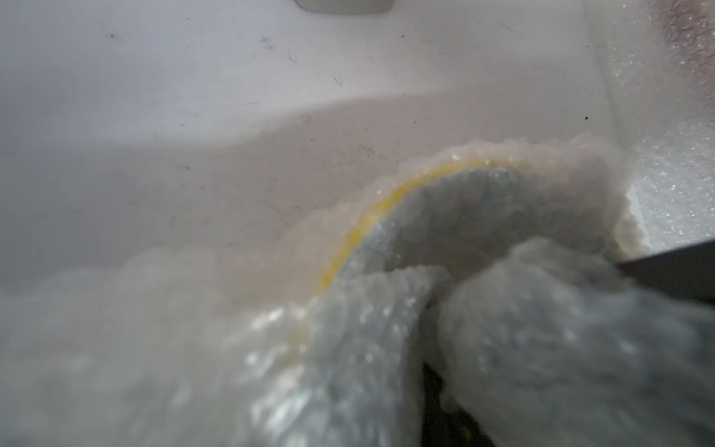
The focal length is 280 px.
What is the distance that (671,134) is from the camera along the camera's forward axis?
0.21 meters

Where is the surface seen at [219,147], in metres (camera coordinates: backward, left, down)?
(-0.100, 0.050, -0.026)

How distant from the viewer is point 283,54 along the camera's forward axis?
0.11 meters

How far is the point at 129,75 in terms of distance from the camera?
3.64 inches

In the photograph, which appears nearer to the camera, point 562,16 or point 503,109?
point 503,109

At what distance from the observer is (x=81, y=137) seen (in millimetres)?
86

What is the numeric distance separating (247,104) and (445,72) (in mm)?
98

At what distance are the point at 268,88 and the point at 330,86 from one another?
2.5 cm

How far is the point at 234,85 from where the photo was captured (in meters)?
0.10

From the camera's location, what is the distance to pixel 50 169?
0.271 feet

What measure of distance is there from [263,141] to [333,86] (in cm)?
3.8

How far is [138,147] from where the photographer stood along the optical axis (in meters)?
0.09

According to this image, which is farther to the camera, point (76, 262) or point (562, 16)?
point (562, 16)

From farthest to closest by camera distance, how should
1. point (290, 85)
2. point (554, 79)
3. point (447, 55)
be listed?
1. point (554, 79)
2. point (447, 55)
3. point (290, 85)

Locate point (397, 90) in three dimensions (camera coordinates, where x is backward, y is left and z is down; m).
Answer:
(-0.130, -0.018, -0.058)

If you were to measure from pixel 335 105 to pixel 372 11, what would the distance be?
0.161 feet

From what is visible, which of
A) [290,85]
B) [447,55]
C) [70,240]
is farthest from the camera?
[447,55]

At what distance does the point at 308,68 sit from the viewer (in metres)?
0.12

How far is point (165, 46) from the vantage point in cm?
9.7

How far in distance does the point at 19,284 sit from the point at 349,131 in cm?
11.4

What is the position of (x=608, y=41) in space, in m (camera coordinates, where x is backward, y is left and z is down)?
(-0.199, -0.176, -0.120)

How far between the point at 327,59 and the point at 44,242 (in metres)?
0.11

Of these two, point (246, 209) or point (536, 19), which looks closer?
point (246, 209)
